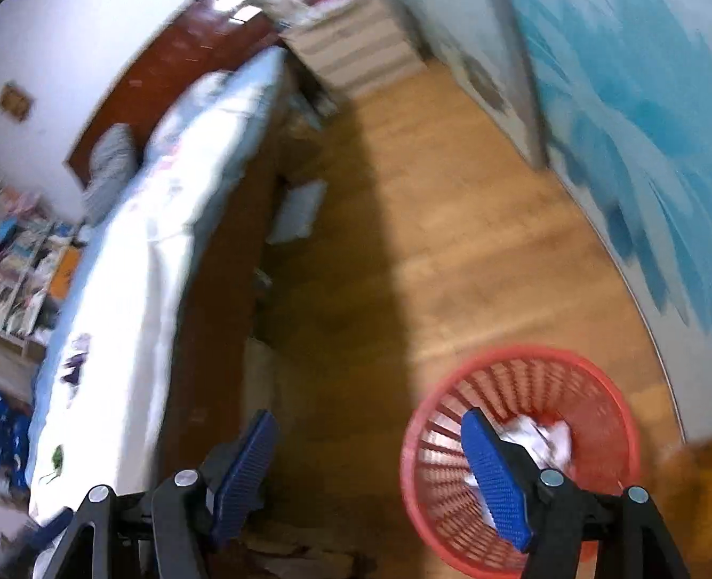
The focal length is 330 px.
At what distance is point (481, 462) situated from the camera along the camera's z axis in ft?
0.275

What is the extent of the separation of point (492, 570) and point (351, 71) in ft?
5.885

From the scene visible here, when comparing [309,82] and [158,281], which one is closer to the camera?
[158,281]

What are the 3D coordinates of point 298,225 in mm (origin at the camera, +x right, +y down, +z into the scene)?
(-198, -221, 1109)

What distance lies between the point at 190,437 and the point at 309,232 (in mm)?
825

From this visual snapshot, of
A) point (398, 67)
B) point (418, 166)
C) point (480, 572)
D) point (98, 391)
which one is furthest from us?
point (398, 67)

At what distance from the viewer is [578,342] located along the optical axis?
50.6 centimetres

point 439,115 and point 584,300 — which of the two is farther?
point 439,115

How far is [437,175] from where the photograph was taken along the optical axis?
0.907 meters

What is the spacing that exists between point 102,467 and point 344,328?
0.625 metres

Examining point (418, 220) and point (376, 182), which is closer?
point (418, 220)

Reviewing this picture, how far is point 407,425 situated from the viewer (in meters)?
0.600

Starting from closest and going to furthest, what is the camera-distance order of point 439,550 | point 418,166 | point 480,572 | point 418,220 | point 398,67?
point 480,572 < point 439,550 < point 418,220 < point 418,166 < point 398,67

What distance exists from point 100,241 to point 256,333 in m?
1.003

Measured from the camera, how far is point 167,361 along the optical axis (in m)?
0.313

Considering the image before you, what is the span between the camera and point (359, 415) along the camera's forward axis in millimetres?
663

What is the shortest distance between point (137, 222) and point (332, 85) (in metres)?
1.340

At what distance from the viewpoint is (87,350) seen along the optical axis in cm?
38.2

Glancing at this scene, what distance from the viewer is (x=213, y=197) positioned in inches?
19.05

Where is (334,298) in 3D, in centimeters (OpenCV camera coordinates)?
(-5.8, 2.2, 86.5)

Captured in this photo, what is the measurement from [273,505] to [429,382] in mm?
479

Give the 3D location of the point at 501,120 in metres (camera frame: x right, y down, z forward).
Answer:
(0.424, -0.522, 0.826)

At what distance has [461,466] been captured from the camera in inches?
15.81
